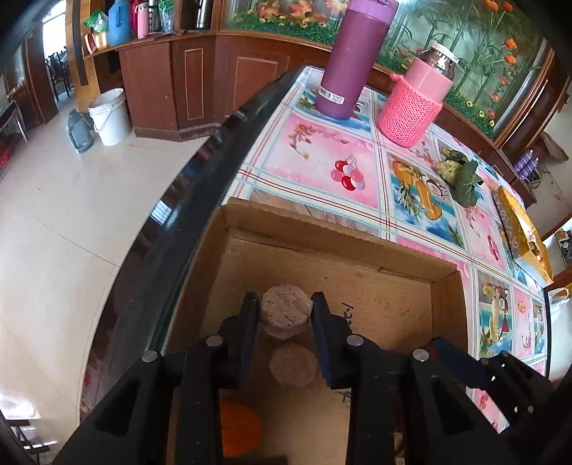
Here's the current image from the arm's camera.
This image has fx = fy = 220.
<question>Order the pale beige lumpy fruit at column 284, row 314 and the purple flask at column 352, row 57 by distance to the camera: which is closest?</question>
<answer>pale beige lumpy fruit</answer>
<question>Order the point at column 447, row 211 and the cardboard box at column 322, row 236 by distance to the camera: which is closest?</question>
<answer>cardboard box at column 322, row 236</answer>
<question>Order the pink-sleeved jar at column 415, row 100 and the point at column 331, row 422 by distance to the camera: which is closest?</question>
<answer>point at column 331, row 422</answer>
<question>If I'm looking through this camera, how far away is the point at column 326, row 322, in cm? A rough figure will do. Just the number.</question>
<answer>9</answer>
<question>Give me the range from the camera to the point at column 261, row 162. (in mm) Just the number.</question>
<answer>205</answer>
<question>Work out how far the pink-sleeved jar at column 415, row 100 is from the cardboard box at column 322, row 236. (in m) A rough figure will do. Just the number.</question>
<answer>0.26</answer>
